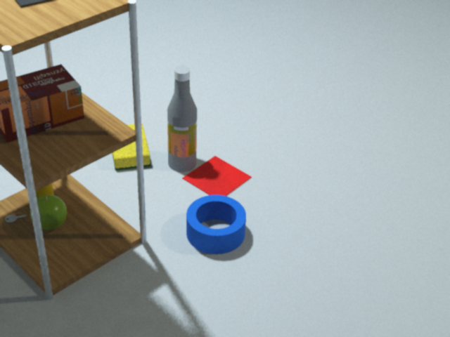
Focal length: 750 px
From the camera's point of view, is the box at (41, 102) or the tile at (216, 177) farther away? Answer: the tile
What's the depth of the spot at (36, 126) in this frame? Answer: 1.21 meters
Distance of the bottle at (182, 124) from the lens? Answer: 1.48 meters
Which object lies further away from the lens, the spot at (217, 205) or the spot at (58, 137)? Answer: the spot at (217, 205)
